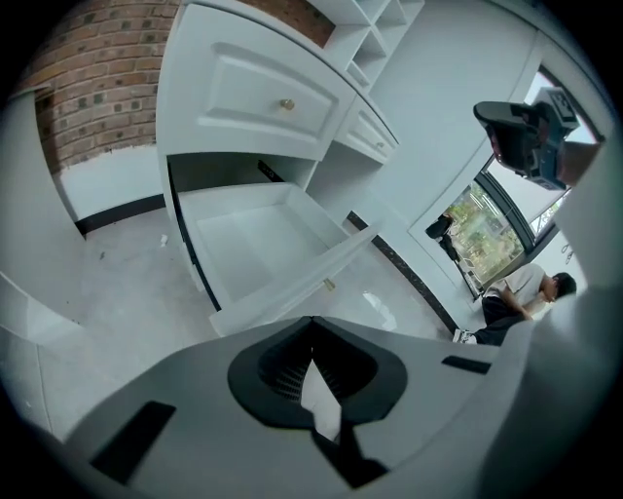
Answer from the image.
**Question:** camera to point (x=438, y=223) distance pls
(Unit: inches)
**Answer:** 37 in

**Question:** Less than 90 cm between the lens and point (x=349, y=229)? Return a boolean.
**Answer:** false

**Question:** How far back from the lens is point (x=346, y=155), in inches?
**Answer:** 35 in

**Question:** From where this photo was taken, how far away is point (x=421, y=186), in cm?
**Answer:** 91 cm

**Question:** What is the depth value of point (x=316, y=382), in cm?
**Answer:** 48 cm

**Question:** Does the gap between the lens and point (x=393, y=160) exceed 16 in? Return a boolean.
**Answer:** true

